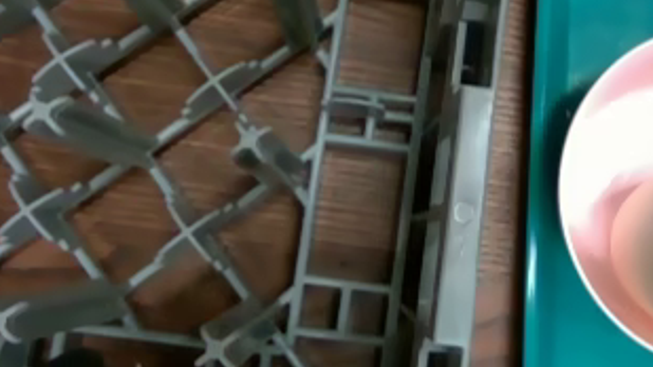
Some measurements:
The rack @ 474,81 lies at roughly 7.1 in from the camera.
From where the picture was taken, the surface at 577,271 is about 9.4 in away.
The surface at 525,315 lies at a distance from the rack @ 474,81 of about 4.4 in.
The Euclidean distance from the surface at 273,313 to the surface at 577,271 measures 4.4 in.
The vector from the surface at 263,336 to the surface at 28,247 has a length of 3.8 in.
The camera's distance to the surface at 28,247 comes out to 11.0 in.
